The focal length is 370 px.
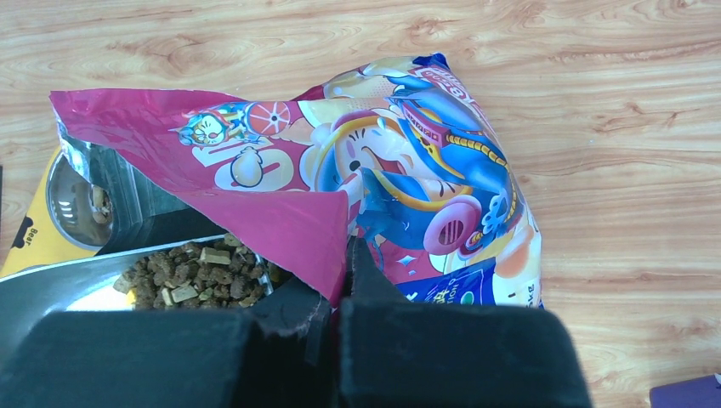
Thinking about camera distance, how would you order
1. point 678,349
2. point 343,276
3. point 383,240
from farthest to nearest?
point 678,349
point 383,240
point 343,276

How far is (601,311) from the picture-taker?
1.272 ft

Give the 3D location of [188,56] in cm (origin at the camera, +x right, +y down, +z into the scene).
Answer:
(-21.2, -18.3, 45.5)

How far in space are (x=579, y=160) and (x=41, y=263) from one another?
24.24 inches

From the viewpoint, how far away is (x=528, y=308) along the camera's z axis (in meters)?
0.034

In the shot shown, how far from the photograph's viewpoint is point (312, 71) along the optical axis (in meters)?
0.437

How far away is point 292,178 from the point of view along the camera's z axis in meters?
0.153

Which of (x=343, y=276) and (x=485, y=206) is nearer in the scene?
(x=343, y=276)

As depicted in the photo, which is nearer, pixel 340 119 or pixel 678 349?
pixel 340 119

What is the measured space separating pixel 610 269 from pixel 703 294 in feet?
0.307

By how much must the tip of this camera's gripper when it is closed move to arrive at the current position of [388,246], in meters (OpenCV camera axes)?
(0.020, 0.002, 0.010)

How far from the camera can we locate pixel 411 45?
426mm

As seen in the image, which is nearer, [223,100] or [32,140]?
[223,100]

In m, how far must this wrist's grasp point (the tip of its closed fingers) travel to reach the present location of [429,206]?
0.045

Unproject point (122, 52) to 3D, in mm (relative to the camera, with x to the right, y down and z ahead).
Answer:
(-303, -193, 465)

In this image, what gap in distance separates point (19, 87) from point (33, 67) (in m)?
0.033

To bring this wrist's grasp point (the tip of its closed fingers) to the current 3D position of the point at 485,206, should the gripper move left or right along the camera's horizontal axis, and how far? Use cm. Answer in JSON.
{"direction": "right", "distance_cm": 6.9}

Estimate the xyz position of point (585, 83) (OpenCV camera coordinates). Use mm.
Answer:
(255, -132, 402)

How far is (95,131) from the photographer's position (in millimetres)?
140

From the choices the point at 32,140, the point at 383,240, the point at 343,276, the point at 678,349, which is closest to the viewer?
the point at 343,276

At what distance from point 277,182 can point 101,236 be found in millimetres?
376

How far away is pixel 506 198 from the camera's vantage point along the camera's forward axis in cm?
18.4

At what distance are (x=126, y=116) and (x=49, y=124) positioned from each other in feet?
1.474

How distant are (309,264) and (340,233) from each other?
22mm

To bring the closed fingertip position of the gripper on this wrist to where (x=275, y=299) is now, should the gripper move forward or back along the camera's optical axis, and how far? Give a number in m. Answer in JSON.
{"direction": "back", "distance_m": 0.066}

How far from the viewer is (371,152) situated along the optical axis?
16.8 cm

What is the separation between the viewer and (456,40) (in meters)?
0.420
